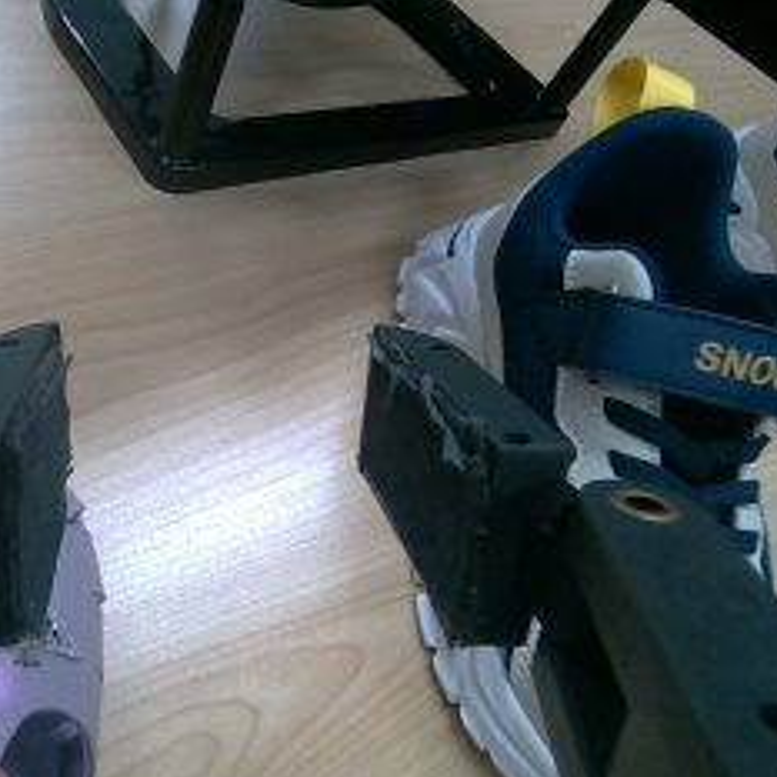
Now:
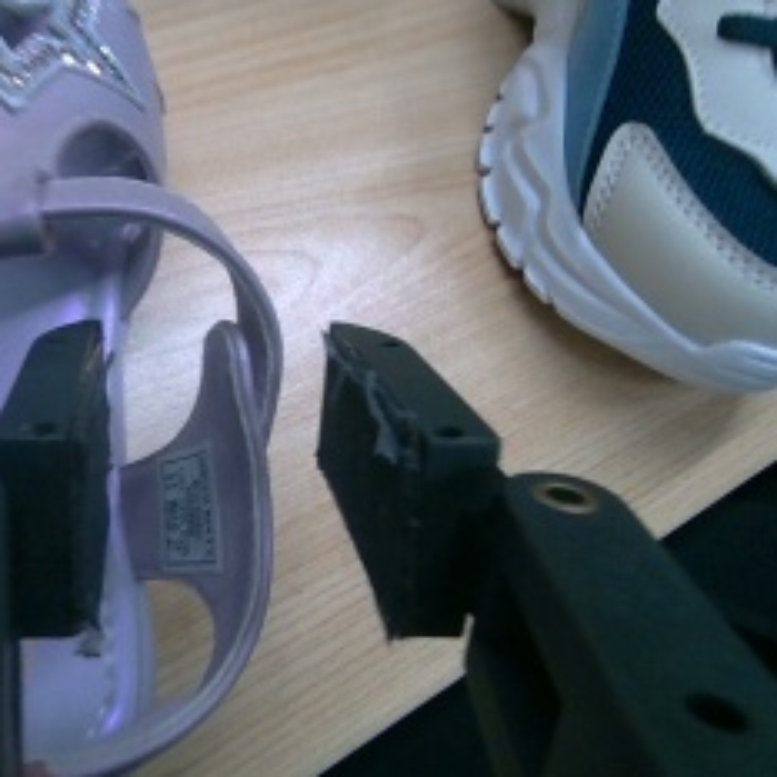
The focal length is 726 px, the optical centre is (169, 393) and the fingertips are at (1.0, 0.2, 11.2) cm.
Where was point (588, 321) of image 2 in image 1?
out of view
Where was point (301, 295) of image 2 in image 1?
[242, 752]
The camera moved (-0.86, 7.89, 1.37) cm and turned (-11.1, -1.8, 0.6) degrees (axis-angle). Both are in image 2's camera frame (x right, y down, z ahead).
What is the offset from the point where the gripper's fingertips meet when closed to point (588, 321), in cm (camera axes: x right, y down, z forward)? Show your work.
In image 1: out of view, so can't triangulate
Depth by eye ≈ 17.7 cm
Right of the camera = (x − centre x) × depth / focal length = (588 − 169) × 17.7 / 726 = 10.2 cm
Down from the camera = (y − centre y) × depth / focal length = (321 − 393) × 17.7 / 726 = -1.8 cm
Offset = (right, down, depth) − fingertips = (10.2, -1.8, 17.7) − (1.0, 0.2, 11.2) = (9.2, -2.0, 6.5) cm
If I closed now, would that point be between the fingertips? no
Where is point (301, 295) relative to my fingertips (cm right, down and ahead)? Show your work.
In image 1: (242, 752)
Lens distortion: small
With the camera's turn undone = (242, 752) rotated by (11.1, 1.8, -0.6) degrees = (262, 591)
Disparity in y = 591 − 295 = 296 px
Pixels from centre = 591 − 393 = 198 px
Depth = (focal length × move down − pixels from centre × move ahead) / disparity = (726 × 7.89 − 198 × 1.37) / 296 = (5728.14 − 271.26) / 296 = 5456.88 / 296 = 18.4 cm
Right of the camera = (x − centre x) × depth / focal length = (301 − 169) × 18.4 / 726 = 3.3 cm
Down from the camera = (y − centre y) × depth / focal length = (295 − 393) × 18.4 / 726 = -2.5 cm
Offset = (right, down, depth) − fingertips = (3.3, -2.5, 18.4) − (1.0, 0.2, 11.2) = (2.3, -2.7, 7.2) cm
If I closed now, would that point be between the fingertips? no
